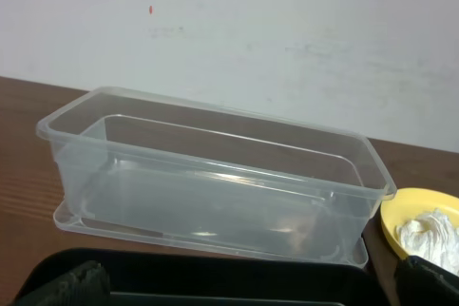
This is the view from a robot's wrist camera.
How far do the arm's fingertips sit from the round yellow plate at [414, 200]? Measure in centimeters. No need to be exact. Distance is 40 cm.
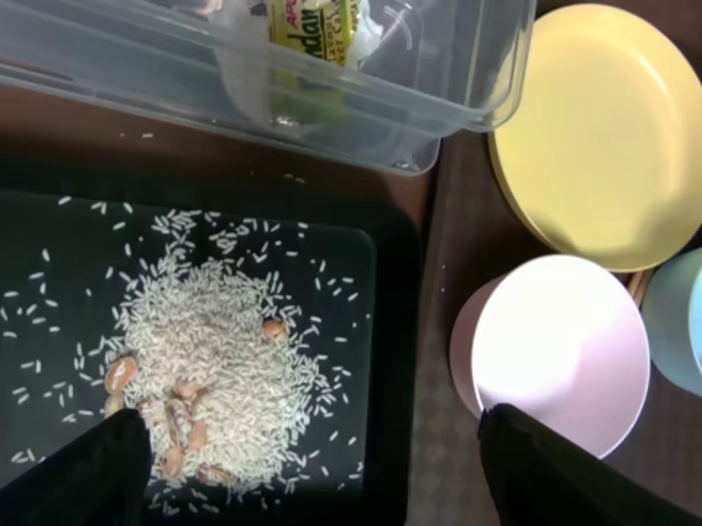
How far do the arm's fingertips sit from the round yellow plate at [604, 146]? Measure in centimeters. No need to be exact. Distance is 35 cm.
